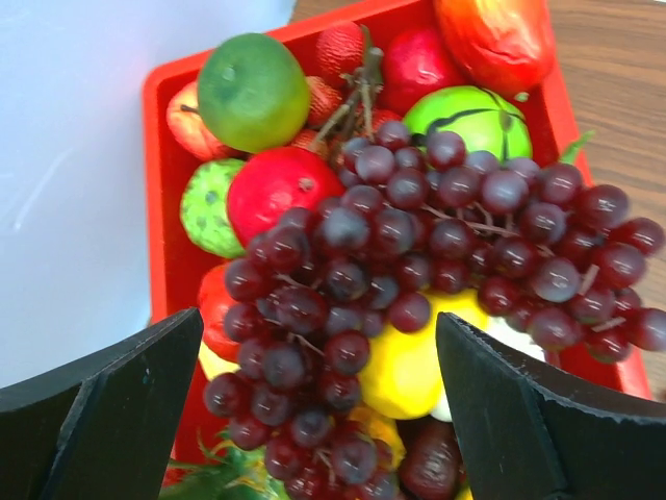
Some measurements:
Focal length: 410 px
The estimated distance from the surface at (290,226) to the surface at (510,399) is 12.2cm.
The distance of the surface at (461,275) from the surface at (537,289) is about 3.5cm.
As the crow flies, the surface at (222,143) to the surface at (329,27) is 10.9cm.
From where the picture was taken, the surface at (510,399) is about 8.6cm away.
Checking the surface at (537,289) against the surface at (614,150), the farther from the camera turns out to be the surface at (614,150).
